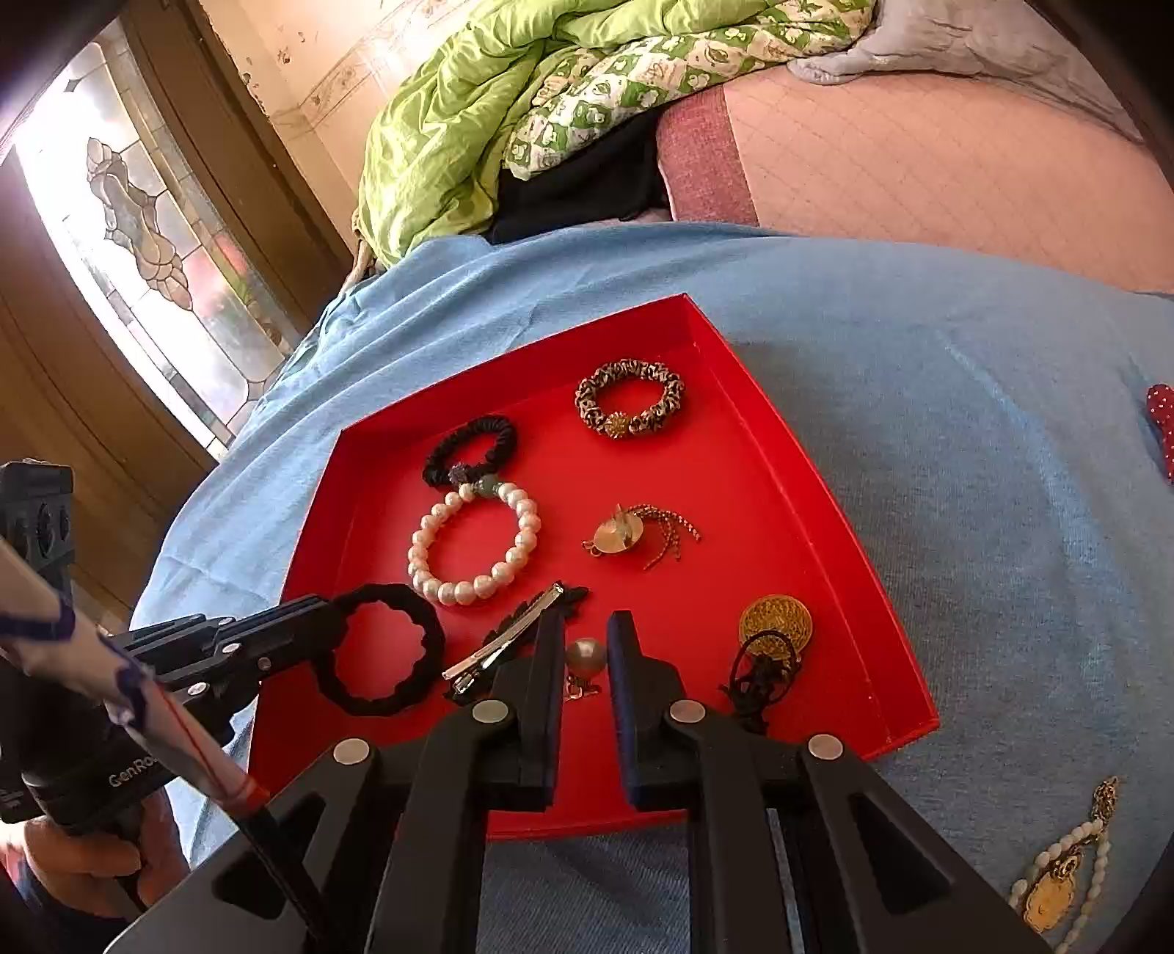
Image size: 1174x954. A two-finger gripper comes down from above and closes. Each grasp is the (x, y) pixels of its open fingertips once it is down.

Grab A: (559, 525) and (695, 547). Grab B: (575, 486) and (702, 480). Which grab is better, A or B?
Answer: A

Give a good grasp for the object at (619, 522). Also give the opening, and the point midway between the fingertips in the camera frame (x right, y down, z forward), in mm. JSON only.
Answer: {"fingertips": [[578, 526], [673, 540]], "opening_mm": 42, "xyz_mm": [18, 11, 181]}

